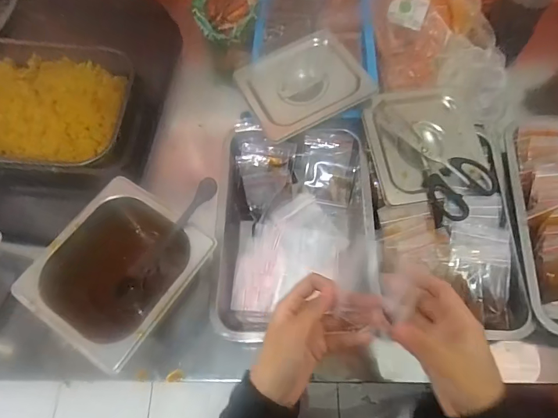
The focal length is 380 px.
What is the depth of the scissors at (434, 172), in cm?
52.8
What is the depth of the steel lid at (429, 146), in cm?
53.7
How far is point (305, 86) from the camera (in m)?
0.56
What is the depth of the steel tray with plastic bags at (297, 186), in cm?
52.4
